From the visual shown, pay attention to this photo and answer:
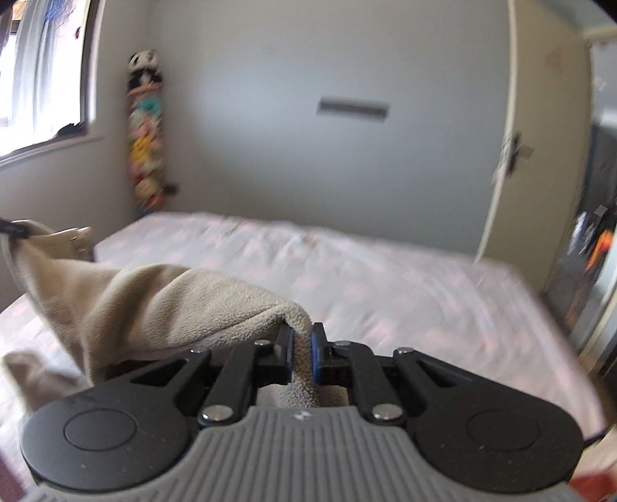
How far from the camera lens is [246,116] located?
5.681 feet

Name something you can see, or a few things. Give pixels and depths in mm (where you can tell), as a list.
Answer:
- beige fleece garment [127,304]
- white wardrobe door [540,154]: 1230 mm
- bed [347,270]: 940 mm

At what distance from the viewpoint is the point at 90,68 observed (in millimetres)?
1215

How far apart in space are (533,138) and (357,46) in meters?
1.213

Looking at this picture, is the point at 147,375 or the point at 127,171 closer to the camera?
the point at 147,375

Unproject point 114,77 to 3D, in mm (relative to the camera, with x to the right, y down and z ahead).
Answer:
(-1347, -1305, 1422)

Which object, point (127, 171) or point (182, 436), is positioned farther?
point (127, 171)

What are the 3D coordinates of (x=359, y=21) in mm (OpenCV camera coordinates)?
(349, -1466, 1300)

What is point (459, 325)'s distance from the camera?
707mm

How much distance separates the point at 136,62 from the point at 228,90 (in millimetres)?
794

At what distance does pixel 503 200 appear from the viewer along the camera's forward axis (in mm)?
1417

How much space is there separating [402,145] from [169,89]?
5.562 ft

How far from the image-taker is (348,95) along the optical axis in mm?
1554

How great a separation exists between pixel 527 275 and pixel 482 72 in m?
1.408

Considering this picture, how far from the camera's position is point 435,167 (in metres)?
1.591

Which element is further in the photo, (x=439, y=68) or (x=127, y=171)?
(x=127, y=171)

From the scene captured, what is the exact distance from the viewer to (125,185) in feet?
6.125

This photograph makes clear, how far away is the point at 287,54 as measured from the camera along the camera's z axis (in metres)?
1.494
